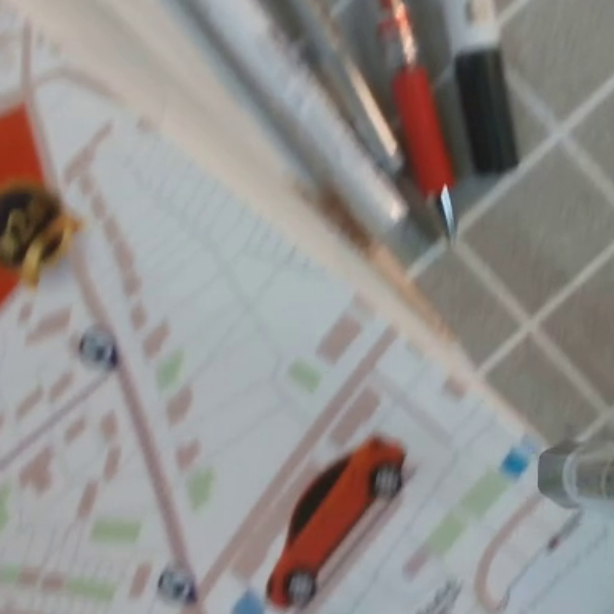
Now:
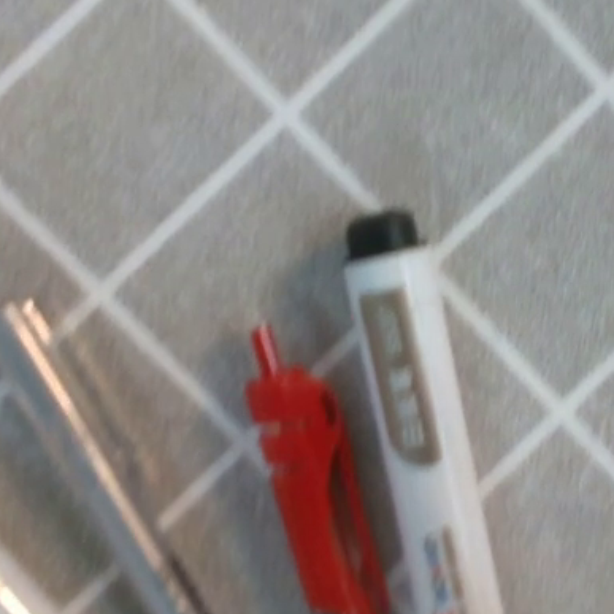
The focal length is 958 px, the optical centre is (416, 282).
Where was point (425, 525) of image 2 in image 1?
out of view
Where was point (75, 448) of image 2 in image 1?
out of view
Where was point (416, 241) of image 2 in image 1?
out of view
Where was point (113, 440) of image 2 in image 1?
out of view
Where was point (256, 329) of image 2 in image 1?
out of view
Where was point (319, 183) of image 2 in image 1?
out of view
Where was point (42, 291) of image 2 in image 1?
out of view
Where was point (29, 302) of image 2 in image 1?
out of view
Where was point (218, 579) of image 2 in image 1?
out of view
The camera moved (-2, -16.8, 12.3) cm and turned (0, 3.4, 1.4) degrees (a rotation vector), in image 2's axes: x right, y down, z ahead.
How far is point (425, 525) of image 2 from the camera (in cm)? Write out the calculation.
Same point in image 1: out of view, so can't triangulate
Estimated depth ≈ 17.1 cm
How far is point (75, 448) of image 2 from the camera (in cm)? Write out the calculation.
Same point in image 1: out of view, so can't triangulate
Estimated depth ≈ 17.6 cm
